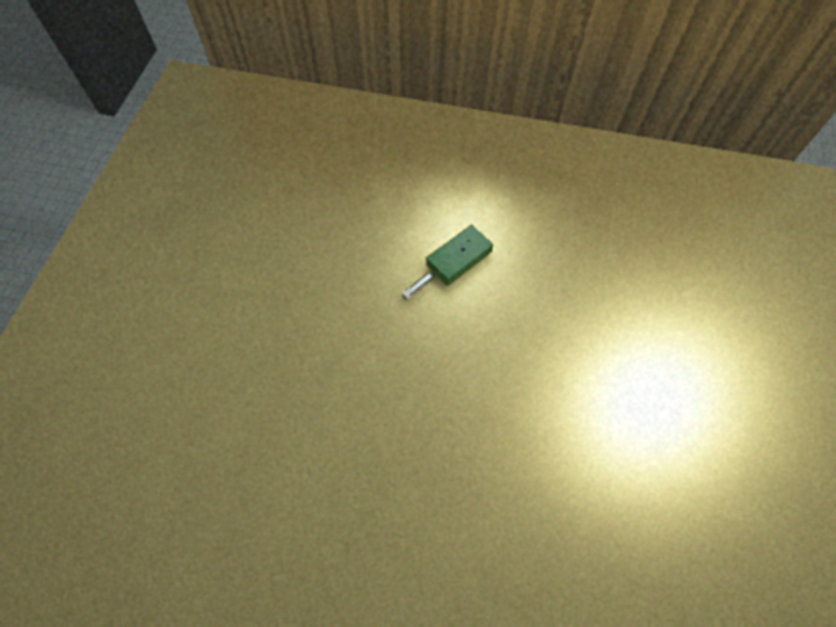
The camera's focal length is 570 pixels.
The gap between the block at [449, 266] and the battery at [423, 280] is 1 centimeter.
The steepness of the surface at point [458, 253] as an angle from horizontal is 2 degrees.
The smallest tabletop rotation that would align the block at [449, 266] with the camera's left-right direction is 41 degrees.
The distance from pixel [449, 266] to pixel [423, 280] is 4 centimeters.
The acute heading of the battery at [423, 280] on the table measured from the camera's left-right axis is 43 degrees.
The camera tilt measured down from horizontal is 63 degrees.
